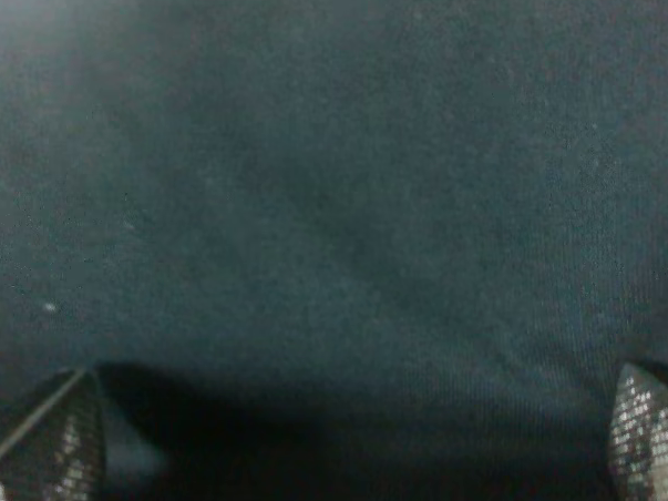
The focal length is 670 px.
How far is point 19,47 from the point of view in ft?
0.432

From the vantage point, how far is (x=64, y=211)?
0.137 metres

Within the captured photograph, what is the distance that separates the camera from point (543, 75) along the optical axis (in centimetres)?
12.6

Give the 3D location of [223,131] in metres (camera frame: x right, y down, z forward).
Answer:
(-0.022, -0.023, 0.131)

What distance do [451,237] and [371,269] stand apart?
0.017m

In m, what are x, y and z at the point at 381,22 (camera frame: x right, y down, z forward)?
(0.009, -0.043, 0.128)

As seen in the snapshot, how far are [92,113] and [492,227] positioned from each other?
81 mm

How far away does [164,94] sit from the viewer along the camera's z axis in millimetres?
131

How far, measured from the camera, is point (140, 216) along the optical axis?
0.136 m

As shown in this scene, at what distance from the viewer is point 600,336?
0.442ft

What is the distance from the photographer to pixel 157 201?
0.443ft

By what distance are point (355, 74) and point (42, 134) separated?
6.3 centimetres

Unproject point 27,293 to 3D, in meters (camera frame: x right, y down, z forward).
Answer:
(-0.063, 0.009, 0.140)

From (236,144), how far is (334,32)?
2.8 cm

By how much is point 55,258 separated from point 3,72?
0.124 ft

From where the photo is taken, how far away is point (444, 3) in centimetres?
12.8

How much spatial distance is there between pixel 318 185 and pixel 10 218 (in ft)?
0.206

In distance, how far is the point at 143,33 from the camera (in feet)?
0.428
